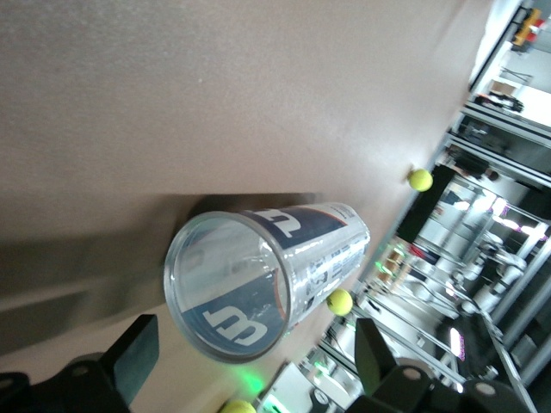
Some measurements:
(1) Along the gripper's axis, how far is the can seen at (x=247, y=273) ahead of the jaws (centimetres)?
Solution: 5.1 cm.
